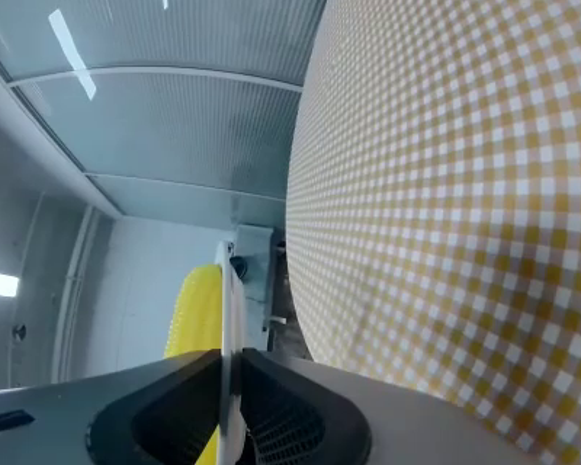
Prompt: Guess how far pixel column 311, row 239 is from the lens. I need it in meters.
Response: 0.501 m.

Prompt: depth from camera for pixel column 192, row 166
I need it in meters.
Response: 1.530 m.

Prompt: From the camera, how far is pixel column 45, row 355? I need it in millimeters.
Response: 1415 mm.

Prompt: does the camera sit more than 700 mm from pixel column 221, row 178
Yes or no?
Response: Yes.

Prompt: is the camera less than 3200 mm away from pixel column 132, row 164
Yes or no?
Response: Yes.

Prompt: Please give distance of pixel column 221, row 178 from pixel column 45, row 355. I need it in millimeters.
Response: 3127 mm.

